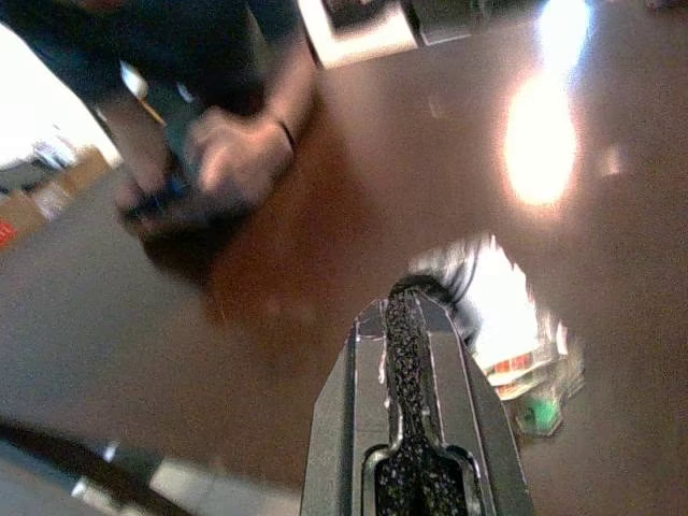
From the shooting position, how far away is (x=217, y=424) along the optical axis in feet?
0.883

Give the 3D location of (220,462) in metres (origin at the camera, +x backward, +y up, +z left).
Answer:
(-0.249, -0.118, 0.072)

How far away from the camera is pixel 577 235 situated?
0.912 ft

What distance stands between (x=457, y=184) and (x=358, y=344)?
0.314 metres

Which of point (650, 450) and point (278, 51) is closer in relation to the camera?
point (650, 450)

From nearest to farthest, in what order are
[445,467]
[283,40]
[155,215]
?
1. [445,467]
2. [155,215]
3. [283,40]

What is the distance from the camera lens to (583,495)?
175mm

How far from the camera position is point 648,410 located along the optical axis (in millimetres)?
190

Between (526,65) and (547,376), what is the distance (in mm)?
416

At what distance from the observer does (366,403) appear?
0.236 feet

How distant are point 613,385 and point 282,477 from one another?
17.1 centimetres

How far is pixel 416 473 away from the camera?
0.207ft

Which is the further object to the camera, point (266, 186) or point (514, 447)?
point (266, 186)

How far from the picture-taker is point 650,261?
245 millimetres

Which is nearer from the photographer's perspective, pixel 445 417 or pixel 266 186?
pixel 445 417

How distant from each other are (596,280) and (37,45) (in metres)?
0.704

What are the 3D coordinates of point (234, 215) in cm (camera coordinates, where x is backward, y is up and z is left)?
(-47.0, 4.4, 11.9)

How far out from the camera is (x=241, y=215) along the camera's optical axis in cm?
46.5

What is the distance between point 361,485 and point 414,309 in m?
0.041

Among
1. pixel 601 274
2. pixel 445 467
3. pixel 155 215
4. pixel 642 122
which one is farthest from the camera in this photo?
pixel 155 215

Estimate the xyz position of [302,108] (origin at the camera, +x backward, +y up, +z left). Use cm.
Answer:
(-60.8, 20.8, 6.0)

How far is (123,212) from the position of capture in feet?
1.470

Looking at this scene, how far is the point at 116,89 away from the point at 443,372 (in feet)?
2.402
